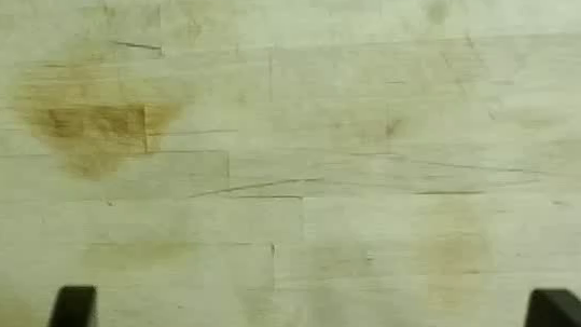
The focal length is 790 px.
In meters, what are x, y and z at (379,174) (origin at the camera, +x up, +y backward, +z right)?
(-0.006, -0.381, 0.040)

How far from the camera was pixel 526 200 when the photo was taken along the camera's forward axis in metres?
0.379

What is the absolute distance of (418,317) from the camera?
391 millimetres

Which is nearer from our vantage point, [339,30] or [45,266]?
[339,30]

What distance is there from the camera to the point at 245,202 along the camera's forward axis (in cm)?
38.6

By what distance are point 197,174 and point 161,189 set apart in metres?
0.020

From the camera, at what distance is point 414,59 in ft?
1.221

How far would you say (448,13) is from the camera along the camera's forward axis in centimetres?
36.8

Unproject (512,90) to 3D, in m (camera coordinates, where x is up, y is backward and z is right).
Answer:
(0.031, -0.372, 0.095)

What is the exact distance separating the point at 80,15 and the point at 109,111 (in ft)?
0.156

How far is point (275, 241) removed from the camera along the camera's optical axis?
0.389 m

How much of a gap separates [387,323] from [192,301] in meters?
0.096

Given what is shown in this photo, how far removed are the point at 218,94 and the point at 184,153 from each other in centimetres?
3.3

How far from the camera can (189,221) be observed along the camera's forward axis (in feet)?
1.277

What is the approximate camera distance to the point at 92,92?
38.2 centimetres

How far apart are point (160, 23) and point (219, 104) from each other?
1.85 inches

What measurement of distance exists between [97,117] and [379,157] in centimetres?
13.6

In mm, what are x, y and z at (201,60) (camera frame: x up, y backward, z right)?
(48, -377, -43)

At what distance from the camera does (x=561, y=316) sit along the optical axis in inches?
6.02
